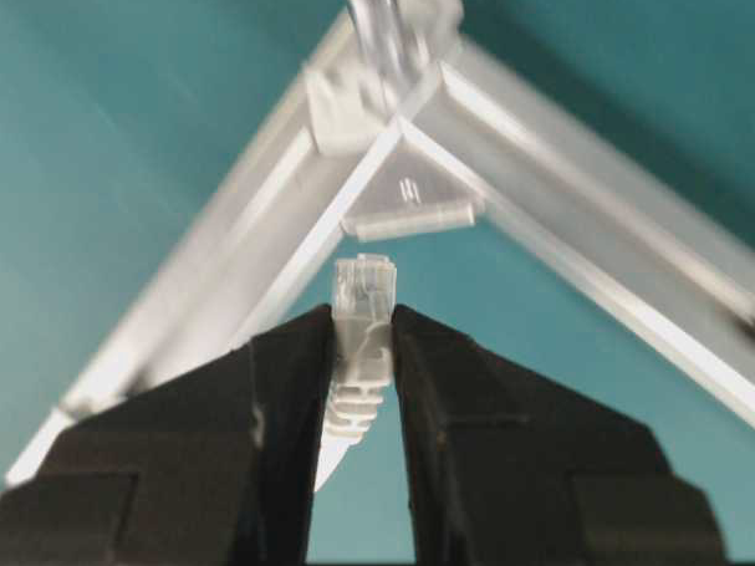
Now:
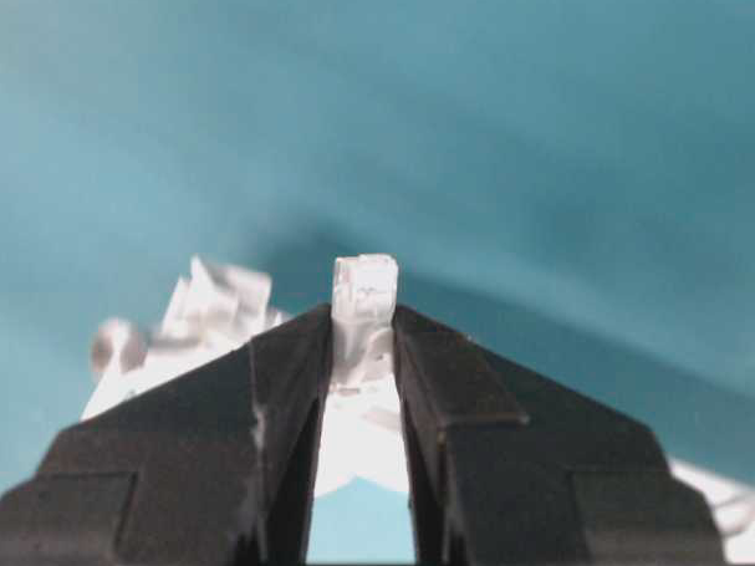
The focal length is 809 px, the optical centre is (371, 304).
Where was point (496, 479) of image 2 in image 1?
on the gripper
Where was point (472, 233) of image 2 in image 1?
[636, 50]
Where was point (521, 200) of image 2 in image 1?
[690, 34]
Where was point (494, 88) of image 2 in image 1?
out of view
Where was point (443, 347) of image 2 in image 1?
on the gripper
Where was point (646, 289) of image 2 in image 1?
out of view
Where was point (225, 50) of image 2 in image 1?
out of view
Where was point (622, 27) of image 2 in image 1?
out of view
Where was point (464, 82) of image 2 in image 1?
out of view
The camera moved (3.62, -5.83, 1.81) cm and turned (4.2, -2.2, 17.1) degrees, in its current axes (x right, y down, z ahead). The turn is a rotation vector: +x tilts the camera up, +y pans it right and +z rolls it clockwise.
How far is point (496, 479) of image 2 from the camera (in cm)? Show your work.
In image 1: it moves with the camera, so can't triangulate
Estimated depth ≈ 7.7 cm
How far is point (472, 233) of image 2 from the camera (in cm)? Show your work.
In image 1: (636, 50)
Lens distortion: small
With the camera's turn undone = (636, 50) rotated by (-4.2, 2.2, -17.1) degrees = (587, 41)
Parallax in y = 41 - 233 = -192 px
Pixels from centre = 41 - 304 = -263 px
Depth = (focal length * move down - pixels from centre * move ahead) / parallax = (809 * (-5.83) - (-263) * 1.81) / (-192) = (-4716.47 - (-476.03)) / (-192) = -4240.44 / (-192) = 22.1 cm
